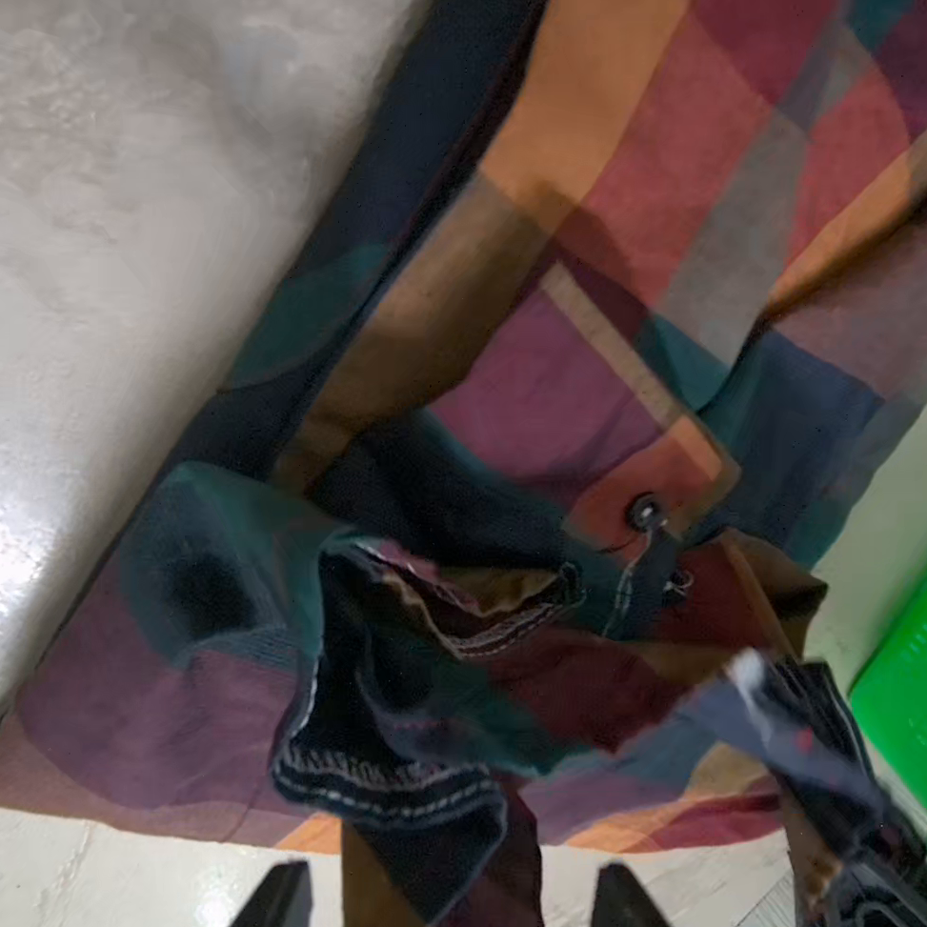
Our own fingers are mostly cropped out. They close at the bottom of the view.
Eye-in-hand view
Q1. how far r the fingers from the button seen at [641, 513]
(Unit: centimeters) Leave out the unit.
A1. 12.7

